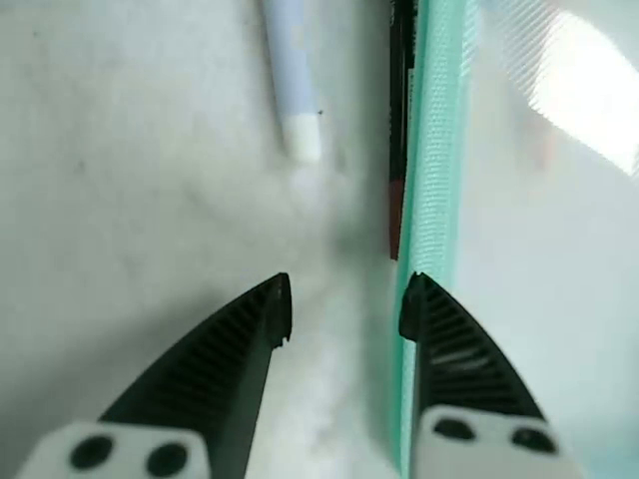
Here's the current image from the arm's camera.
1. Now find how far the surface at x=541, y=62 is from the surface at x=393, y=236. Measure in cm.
It comes to 9.5 cm.
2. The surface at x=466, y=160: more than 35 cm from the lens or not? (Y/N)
N
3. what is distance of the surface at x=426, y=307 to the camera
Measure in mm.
116 mm, roughly.
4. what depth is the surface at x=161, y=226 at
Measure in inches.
5.9 in from the camera.
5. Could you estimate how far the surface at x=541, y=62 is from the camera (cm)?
It's 18.4 cm away.
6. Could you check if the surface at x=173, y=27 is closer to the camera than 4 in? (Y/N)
N
